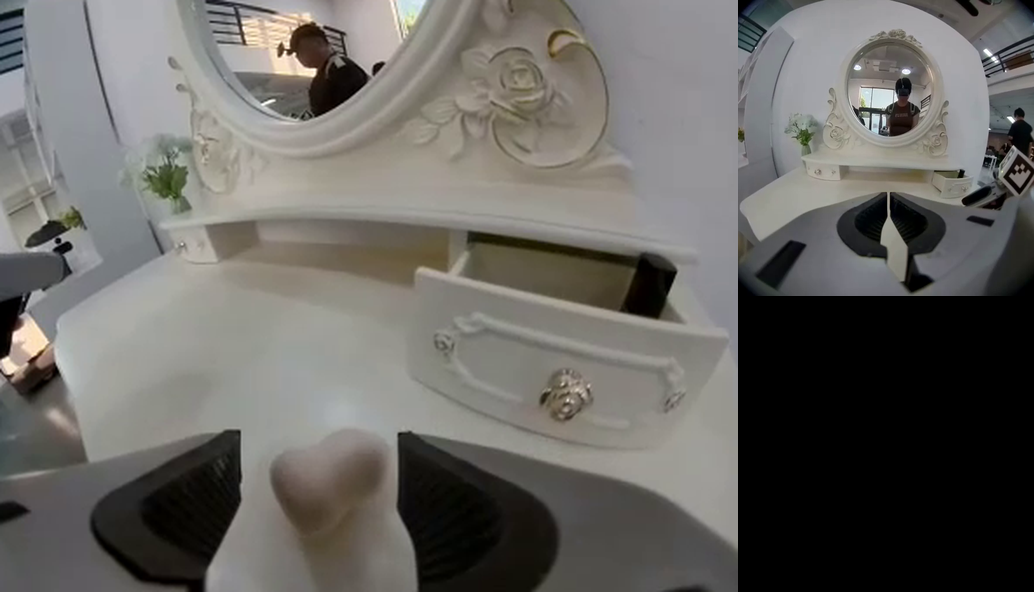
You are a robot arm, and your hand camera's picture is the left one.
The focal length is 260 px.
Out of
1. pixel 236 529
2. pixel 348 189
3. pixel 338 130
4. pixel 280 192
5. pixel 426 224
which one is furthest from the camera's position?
pixel 280 192

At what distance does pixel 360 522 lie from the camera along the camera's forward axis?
100 millimetres

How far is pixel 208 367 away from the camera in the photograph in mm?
198

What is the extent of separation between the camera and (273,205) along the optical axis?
12.02 inches

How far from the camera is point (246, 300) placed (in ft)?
0.955

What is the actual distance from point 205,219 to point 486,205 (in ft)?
1.232

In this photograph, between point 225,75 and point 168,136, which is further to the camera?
point 168,136

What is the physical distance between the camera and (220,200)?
47.5cm

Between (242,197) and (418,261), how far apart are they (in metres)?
0.357

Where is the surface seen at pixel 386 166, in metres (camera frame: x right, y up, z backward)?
(0.025, 0.161, -0.312)

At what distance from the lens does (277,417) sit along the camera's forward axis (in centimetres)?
15.5

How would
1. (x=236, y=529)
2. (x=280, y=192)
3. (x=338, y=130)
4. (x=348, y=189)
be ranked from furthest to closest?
(x=280, y=192)
(x=348, y=189)
(x=338, y=130)
(x=236, y=529)

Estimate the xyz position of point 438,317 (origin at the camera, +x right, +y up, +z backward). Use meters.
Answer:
(0.039, -0.012, -0.146)

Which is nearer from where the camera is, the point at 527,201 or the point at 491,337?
the point at 491,337

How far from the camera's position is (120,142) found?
0.651 meters

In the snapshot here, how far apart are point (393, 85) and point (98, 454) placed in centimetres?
43.7

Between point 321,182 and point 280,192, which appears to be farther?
point 280,192

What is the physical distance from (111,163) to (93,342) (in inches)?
36.06

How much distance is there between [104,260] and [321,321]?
1.080 m

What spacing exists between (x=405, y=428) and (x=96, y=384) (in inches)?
12.07

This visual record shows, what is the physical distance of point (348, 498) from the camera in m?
0.093

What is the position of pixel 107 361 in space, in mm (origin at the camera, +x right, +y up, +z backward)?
(-299, -76, -206)

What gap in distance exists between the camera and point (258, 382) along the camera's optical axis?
18.1 cm
